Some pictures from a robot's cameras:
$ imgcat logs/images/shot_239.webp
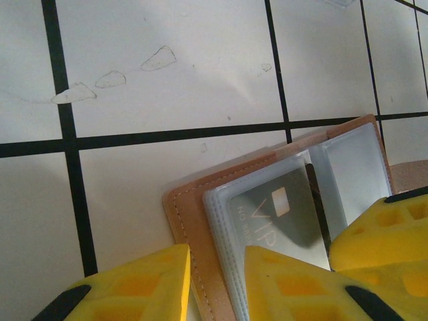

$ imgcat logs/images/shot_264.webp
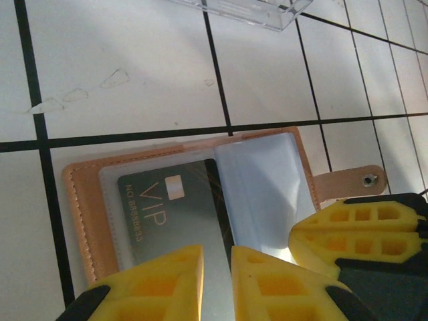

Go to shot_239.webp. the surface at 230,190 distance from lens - 10.3 centimetres
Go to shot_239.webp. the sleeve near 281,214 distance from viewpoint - 11.5 centimetres
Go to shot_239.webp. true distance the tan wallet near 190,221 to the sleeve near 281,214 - 4.1 centimetres
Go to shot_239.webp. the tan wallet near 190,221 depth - 9.9 centimetres
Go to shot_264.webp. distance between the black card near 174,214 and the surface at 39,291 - 6.0 centimetres
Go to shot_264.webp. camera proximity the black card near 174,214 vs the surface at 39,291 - the surface at 39,291
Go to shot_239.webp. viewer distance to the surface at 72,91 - 8.3 centimetres
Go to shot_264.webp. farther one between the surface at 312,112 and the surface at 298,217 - the surface at 312,112
